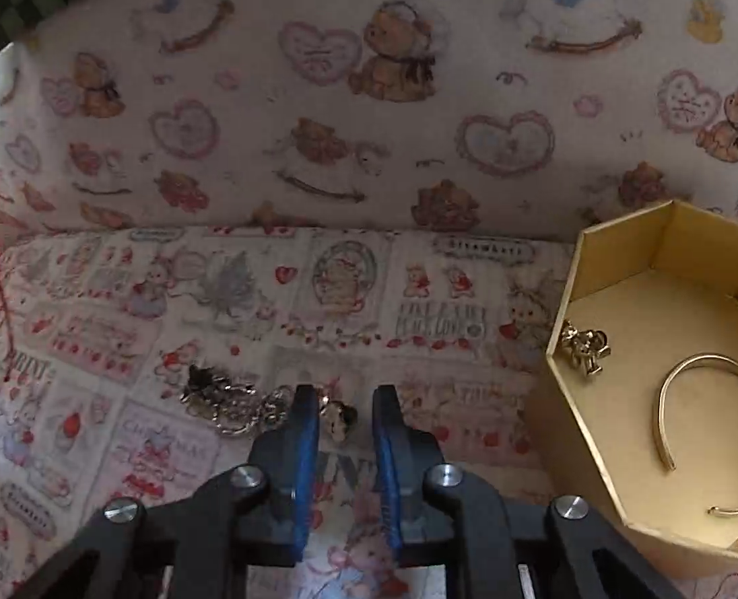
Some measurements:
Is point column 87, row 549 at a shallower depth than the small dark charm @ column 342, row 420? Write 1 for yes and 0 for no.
1
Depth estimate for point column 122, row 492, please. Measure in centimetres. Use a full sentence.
From the lens, point column 122, row 492 is about 12.8 cm away.
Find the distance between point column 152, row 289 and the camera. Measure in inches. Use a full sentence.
The camera is separated from point column 152, row 289 by 7.3 in.
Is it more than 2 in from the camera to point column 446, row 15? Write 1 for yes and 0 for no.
1
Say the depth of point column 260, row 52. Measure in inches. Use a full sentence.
Relative to the camera, point column 260, row 52 sits at a depth of 4.8 in.
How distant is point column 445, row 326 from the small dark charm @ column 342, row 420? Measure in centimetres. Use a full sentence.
The estimated distance from point column 445, row 326 to the small dark charm @ column 342, row 420 is 5.1 cm.
